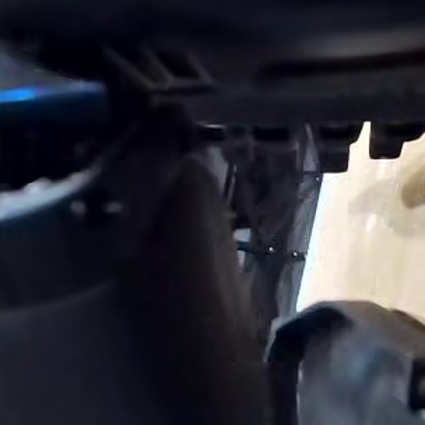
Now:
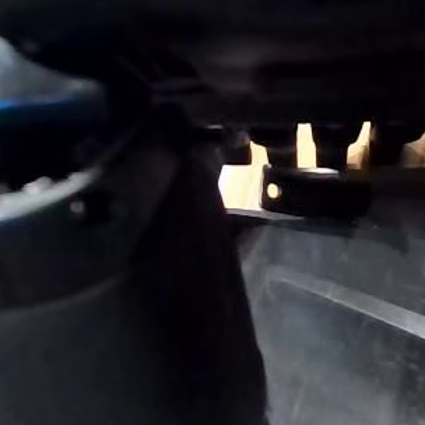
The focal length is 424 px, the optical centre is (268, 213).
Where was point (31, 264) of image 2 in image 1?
on the gripper
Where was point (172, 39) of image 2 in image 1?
on the gripper
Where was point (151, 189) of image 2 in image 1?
on the gripper
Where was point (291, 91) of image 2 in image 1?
on the gripper
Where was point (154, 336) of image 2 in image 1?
on the gripper
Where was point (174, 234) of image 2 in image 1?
on the gripper
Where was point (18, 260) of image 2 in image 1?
on the gripper
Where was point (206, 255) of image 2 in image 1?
on the gripper
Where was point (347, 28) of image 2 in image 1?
on the gripper
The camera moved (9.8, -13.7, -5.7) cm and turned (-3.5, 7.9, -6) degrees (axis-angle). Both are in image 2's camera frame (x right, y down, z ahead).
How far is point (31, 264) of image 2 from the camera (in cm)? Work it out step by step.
Same point in image 1: it moves with the camera, so can't triangulate
Depth ≈ 4.8 cm
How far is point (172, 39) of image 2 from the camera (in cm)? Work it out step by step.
Same point in image 1: it moves with the camera, so can't triangulate
Depth ≈ 5.1 cm
